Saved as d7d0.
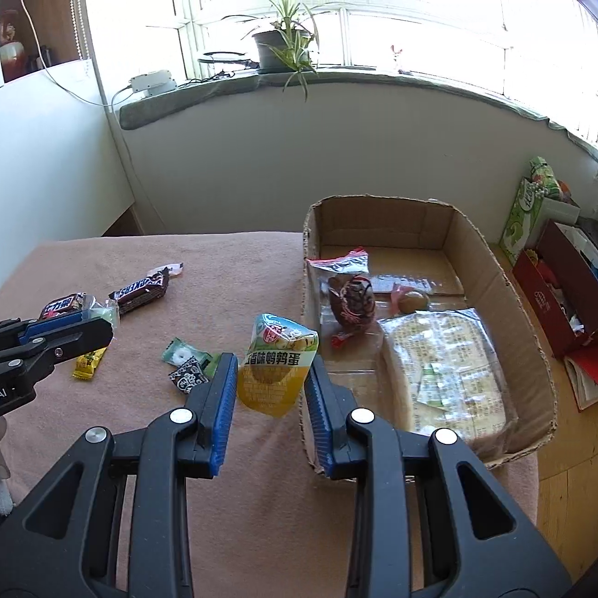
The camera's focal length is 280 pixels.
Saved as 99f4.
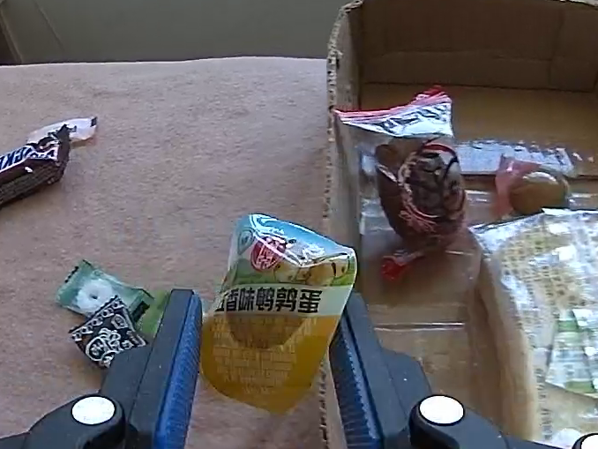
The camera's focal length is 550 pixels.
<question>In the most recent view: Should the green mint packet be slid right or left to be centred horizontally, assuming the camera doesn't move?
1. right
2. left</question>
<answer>1</answer>
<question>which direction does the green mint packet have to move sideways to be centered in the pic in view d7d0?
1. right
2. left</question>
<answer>1</answer>
